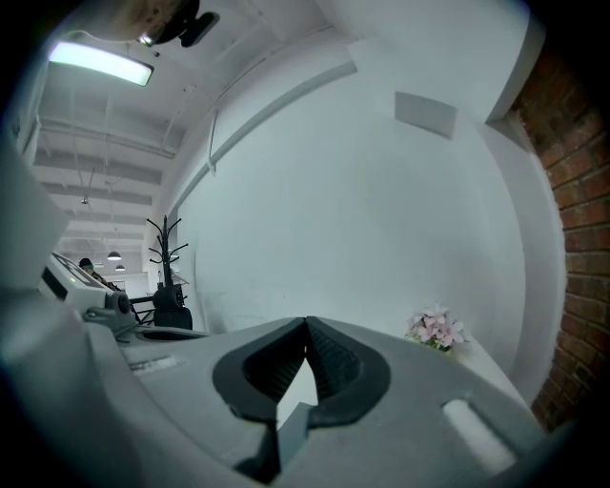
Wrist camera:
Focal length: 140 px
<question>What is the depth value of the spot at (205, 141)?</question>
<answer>The spot at (205, 141) has a depth from the camera of 125.7 cm.</answer>
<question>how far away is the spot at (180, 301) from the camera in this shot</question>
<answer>The distance between the lens and the spot at (180, 301) is 74.1 cm.</answer>
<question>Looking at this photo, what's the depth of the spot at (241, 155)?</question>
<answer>Looking through the camera, the spot at (241, 155) is about 93.6 cm away.</answer>
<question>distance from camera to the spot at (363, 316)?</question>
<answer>Seen from the camera, the spot at (363, 316) lies at a depth of 50.6 cm.</answer>
